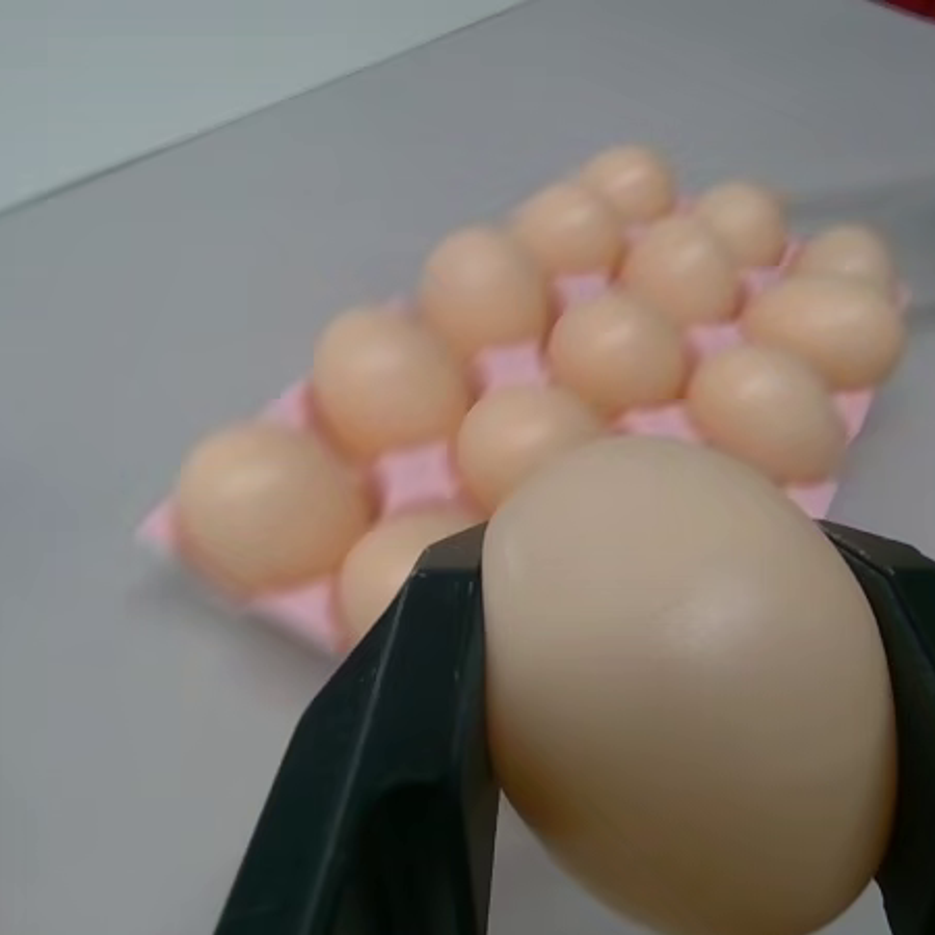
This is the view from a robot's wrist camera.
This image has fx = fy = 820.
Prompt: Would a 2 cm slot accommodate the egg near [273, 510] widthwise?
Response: No

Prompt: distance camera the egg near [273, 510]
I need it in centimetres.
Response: Depth: 16.8 cm.

